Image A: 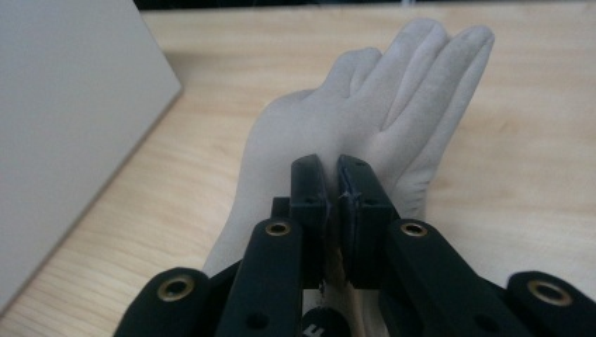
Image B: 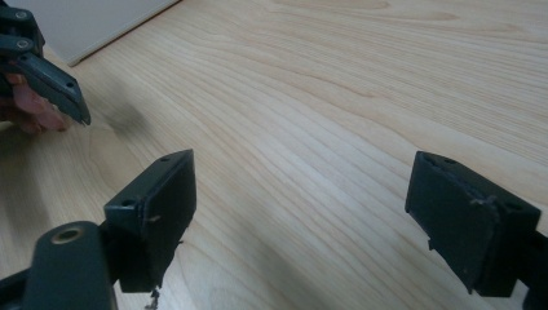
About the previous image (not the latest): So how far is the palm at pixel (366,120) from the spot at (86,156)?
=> approximately 0.231 m
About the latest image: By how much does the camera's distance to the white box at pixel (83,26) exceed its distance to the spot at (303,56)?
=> approximately 0.065 m
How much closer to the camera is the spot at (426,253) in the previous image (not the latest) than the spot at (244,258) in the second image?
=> 0.059 m
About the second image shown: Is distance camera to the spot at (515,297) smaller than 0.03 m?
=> no
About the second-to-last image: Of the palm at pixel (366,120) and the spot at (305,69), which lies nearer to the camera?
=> the palm at pixel (366,120)
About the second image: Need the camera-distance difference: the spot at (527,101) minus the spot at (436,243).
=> approximately 0.055 m
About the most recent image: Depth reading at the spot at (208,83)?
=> approximately 0.208 m
